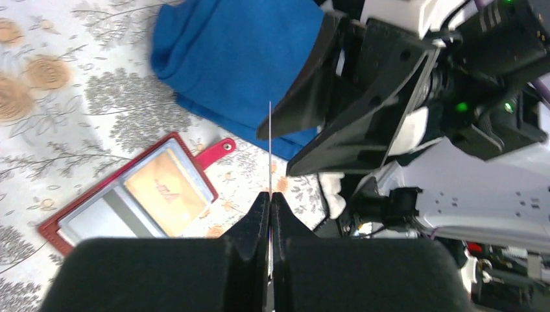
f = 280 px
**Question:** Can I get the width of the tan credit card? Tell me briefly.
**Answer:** 5.9 centimeters, roughly.

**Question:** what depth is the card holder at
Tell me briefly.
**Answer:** Around 29.3 centimeters.

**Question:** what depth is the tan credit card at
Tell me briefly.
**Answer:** 30.5 centimeters from the camera.

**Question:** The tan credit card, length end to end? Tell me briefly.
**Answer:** 8.3 centimeters end to end.

